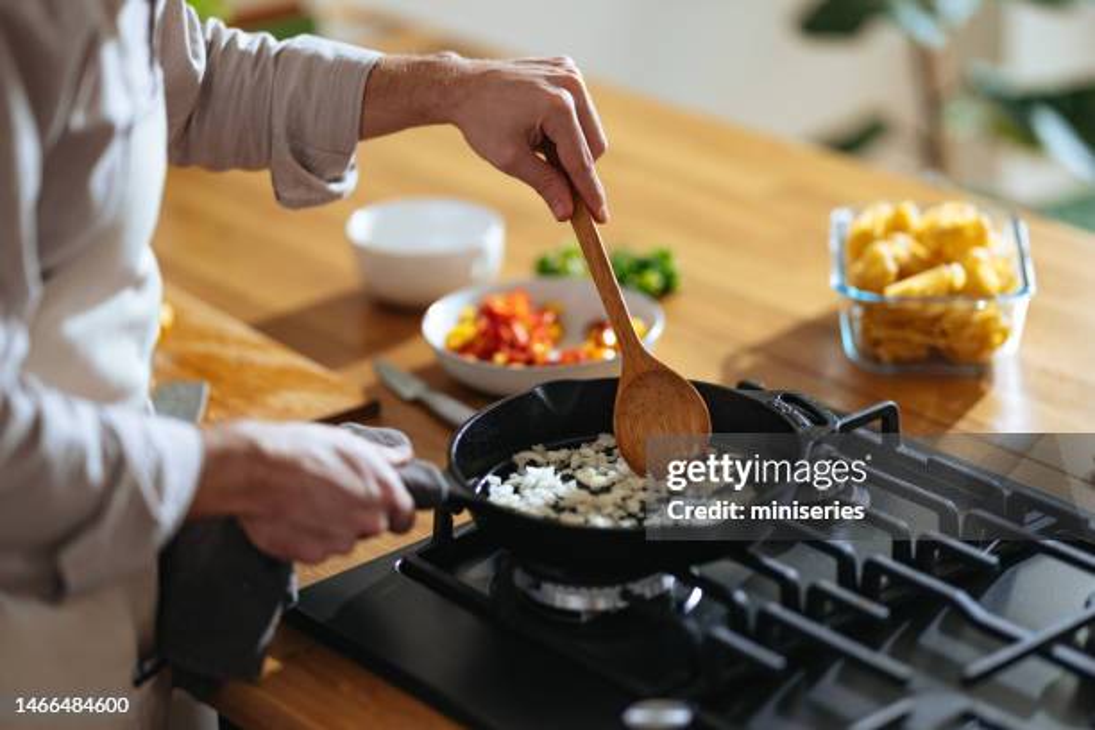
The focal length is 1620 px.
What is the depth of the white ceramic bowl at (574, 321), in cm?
175.8
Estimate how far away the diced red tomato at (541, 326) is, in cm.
171.7
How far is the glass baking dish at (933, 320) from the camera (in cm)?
165.8
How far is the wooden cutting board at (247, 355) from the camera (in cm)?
173.9
